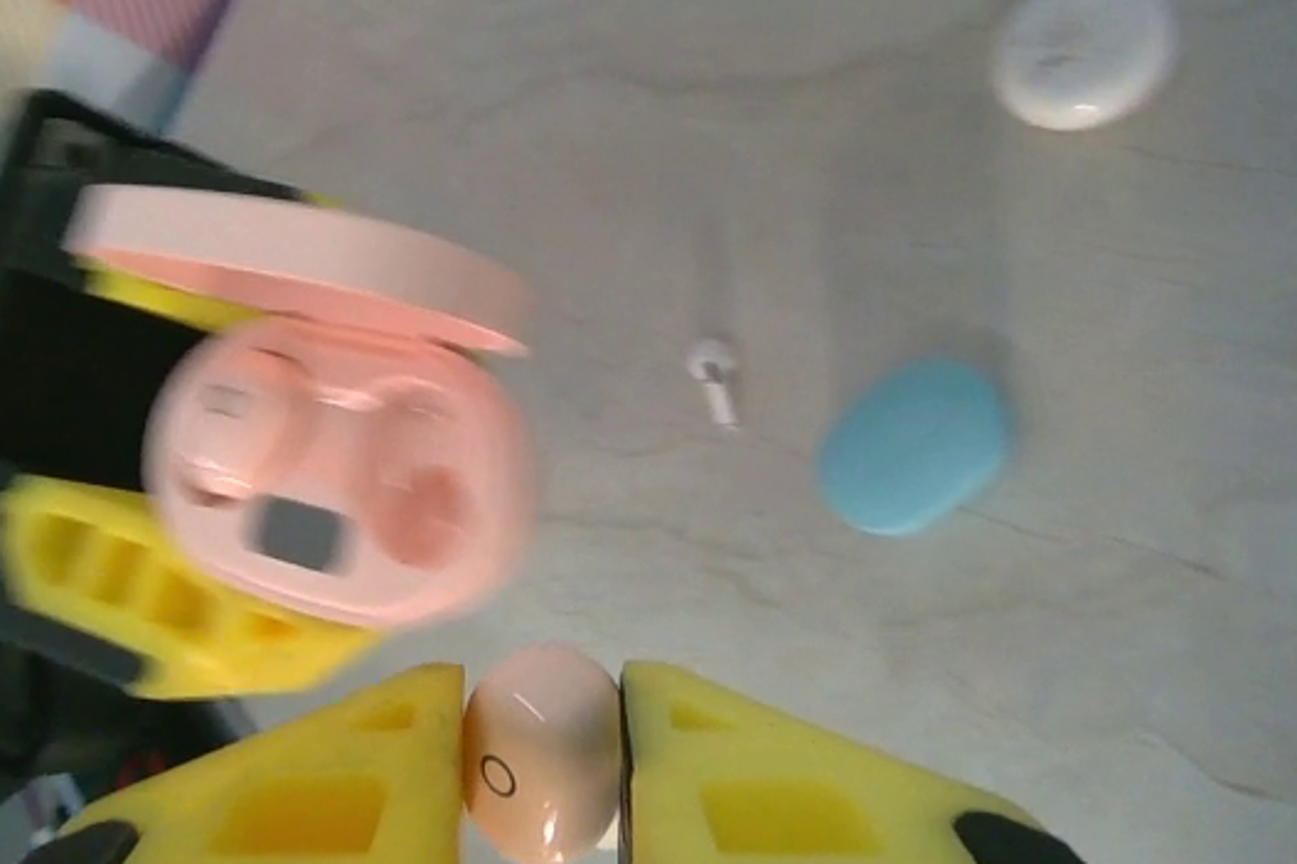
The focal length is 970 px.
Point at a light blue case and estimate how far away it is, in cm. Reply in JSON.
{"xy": [914, 446], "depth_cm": 28.6}
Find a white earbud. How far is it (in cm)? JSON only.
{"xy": [712, 382], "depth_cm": 35.0}
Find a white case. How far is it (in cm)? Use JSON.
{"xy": [1081, 48], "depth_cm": 28.9}
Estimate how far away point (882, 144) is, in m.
0.343
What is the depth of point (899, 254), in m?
0.330
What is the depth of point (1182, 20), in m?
0.293
